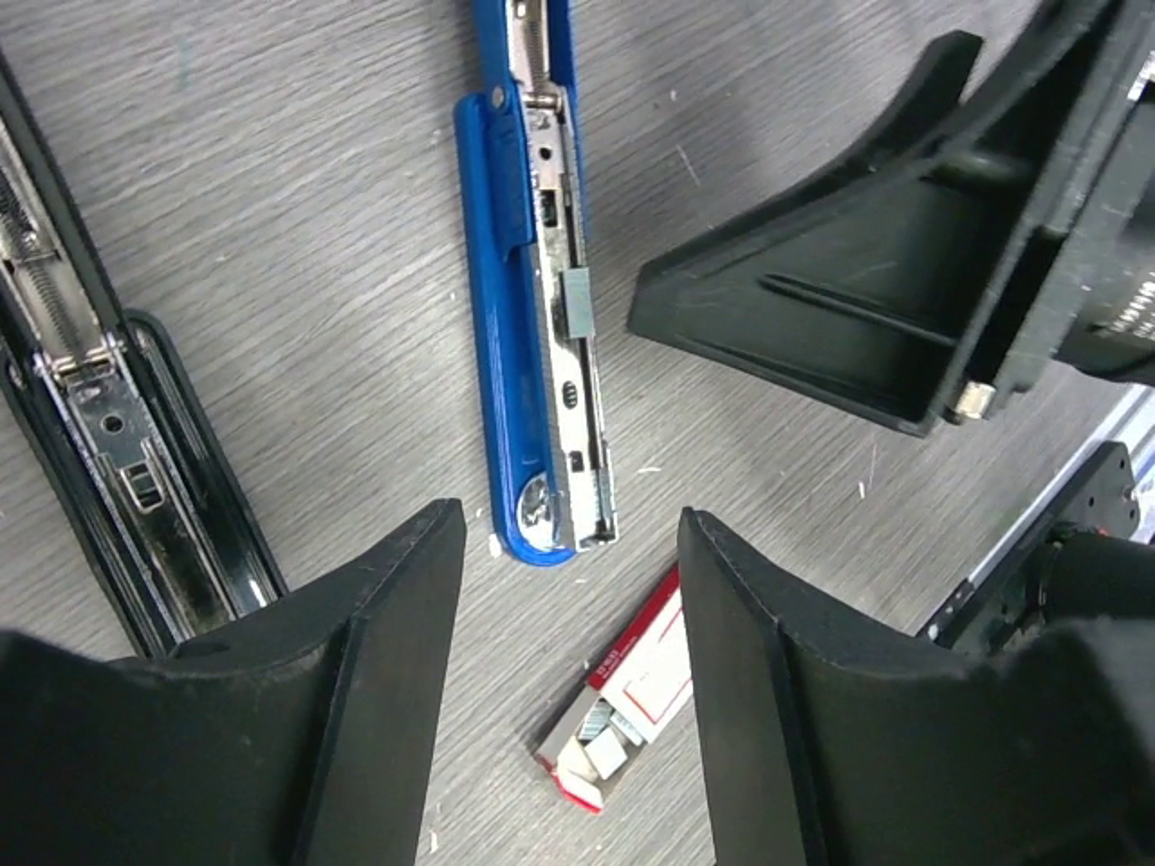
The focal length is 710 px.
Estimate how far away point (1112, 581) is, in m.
0.366
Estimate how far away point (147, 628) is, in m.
0.169
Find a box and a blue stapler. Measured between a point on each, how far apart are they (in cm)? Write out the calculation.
Box: pixel (639, 686), depth ≈ 26.0 cm
Blue stapler: pixel (518, 143), depth ≈ 19.9 cm
Gap across the image ≈ 17.9 cm
Depth gap = 26.0 − 19.9 = 6.1 cm
Straight-line distance = √(gap across the image² + depth gap²) = √(17.9² + 6.1²) = 18.9 cm
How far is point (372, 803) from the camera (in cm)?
8.6
